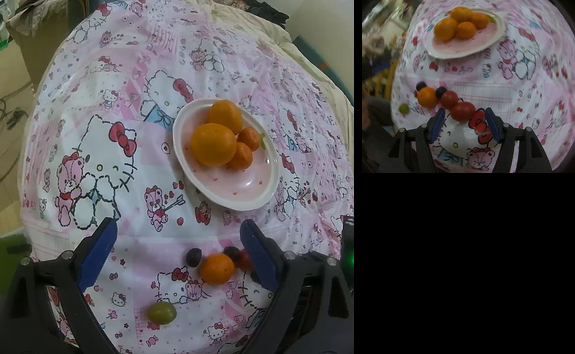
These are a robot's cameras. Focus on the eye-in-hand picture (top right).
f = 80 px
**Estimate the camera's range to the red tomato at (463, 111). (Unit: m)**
0.116 m

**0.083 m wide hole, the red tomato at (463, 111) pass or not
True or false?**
True

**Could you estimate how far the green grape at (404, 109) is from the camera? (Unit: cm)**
15.6 cm

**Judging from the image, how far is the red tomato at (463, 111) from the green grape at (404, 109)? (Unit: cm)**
15.3 cm

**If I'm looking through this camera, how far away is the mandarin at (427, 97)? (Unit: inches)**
5.4 in

